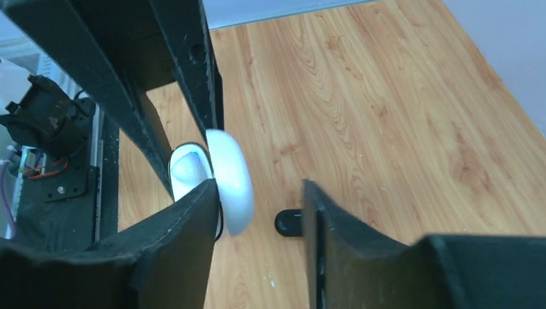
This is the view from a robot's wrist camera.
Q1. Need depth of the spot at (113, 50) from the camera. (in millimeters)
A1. About 151 millimeters

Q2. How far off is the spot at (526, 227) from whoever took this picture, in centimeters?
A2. About 46 centimeters

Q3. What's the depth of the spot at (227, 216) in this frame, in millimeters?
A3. About 141 millimeters

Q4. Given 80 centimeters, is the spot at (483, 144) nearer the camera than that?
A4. Yes

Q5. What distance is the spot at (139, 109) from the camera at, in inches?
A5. About 6 inches

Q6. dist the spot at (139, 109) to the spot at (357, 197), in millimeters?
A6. About 396 millimeters

